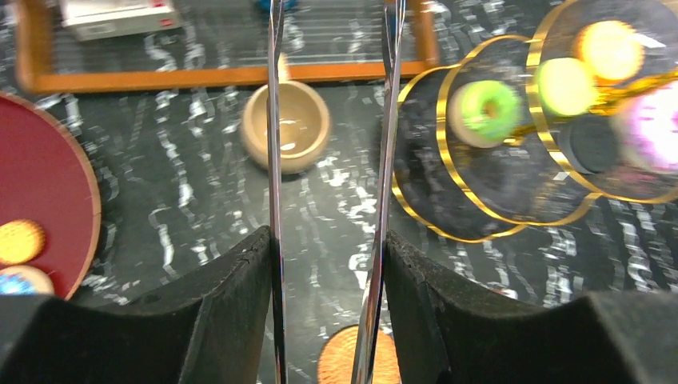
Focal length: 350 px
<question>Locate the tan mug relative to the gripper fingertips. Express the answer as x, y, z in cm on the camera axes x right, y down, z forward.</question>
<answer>(-2.9, -11.2, 24.5)</answer>
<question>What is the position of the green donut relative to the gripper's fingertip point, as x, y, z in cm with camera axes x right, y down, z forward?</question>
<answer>(15.7, -11.1, 18.8)</answer>
